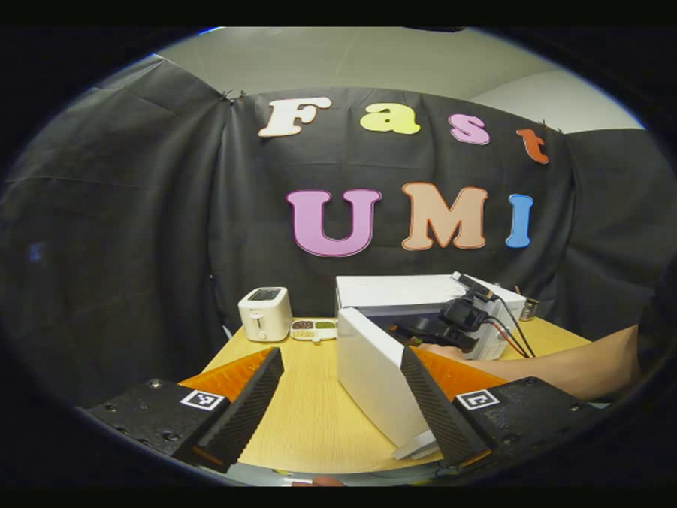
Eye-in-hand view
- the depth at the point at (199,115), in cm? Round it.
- 62 cm, roughly.
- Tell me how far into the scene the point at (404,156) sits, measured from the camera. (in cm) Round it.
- I'd estimate 78 cm.
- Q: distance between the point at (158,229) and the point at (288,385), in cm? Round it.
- 60 cm or so.
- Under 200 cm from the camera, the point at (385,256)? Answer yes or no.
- yes
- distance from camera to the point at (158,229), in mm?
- Maybe 563 mm.
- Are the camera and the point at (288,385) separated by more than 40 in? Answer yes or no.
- no
